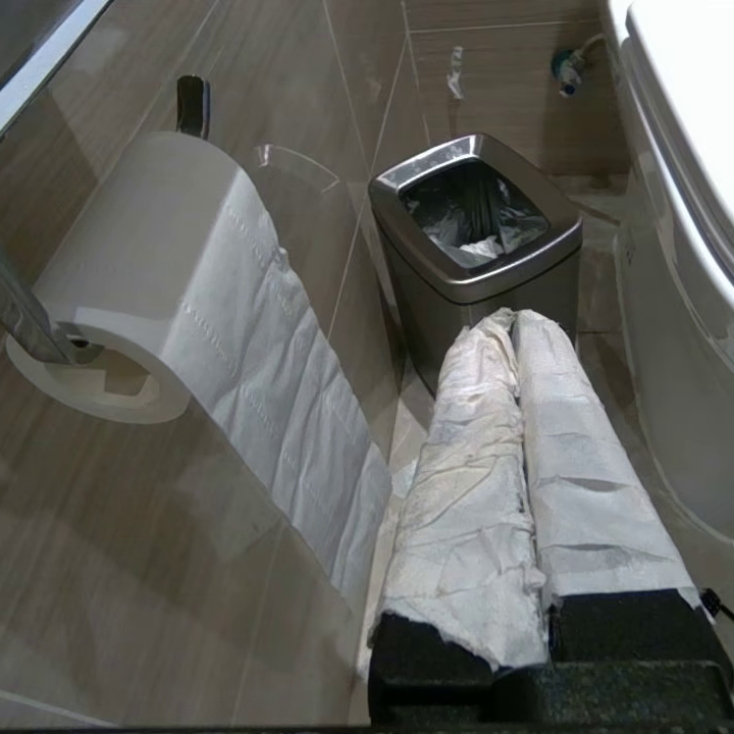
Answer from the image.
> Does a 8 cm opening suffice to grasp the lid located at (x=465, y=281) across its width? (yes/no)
no
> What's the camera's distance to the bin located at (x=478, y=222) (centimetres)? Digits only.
80.1
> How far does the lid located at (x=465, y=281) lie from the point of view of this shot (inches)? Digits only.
25.1
